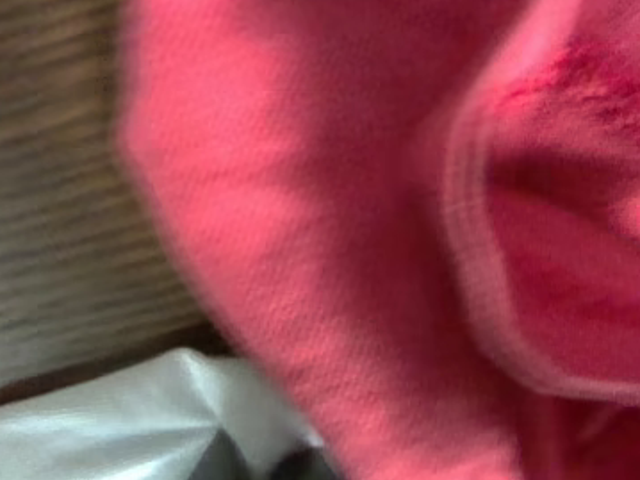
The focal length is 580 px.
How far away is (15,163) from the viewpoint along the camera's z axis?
70 millimetres

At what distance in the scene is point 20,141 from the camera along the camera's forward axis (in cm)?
6.9

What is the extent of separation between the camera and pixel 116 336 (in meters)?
0.085

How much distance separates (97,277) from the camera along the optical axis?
8.0 cm

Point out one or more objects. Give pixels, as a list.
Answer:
- red shirt [462, 223]
